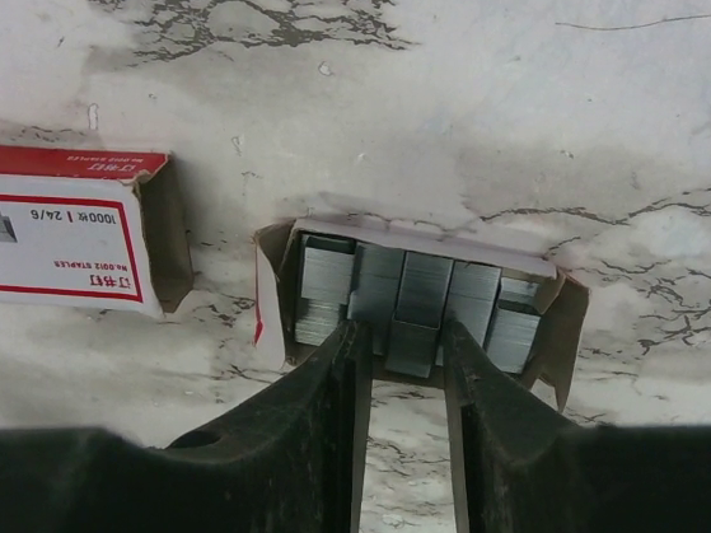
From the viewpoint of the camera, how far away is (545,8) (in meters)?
0.114

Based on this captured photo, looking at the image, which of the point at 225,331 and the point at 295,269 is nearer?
the point at 295,269

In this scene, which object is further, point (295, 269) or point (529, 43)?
point (295, 269)

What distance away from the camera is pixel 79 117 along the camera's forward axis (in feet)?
0.469

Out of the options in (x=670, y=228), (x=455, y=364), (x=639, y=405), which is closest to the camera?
(x=455, y=364)

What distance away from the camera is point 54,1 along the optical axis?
0.130 m

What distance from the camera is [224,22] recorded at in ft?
0.415

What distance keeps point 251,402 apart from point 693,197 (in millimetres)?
114

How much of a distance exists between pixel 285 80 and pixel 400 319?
67 mm

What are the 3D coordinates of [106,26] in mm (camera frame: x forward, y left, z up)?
(131, 56, 54)

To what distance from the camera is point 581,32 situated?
115 millimetres

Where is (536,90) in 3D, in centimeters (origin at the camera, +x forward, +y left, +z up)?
(12.2, -4.1, 4.0)

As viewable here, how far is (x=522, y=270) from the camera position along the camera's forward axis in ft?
0.453

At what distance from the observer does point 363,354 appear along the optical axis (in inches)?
4.83

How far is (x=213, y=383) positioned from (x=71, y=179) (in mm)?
75

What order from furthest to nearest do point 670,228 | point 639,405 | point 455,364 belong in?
point 639,405 → point 670,228 → point 455,364

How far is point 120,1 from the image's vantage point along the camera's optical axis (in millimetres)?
128

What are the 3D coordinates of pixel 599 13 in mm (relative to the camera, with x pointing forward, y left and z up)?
(112, -53, 55)

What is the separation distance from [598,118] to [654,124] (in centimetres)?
1.3

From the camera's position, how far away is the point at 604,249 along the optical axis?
138 millimetres

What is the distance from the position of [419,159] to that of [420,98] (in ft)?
0.048

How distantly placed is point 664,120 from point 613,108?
13 mm

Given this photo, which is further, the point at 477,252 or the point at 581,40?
the point at 477,252
